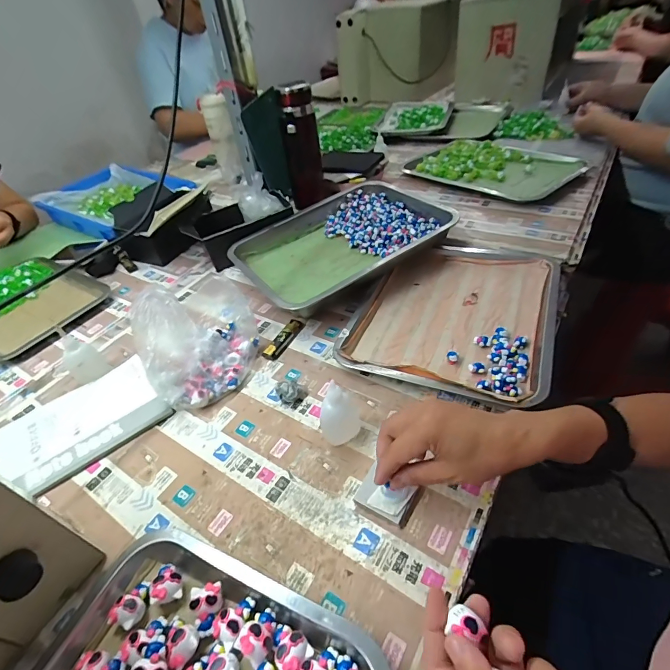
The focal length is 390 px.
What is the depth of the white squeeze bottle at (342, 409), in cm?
42.4
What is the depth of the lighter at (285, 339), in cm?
56.6
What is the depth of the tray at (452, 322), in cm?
55.9
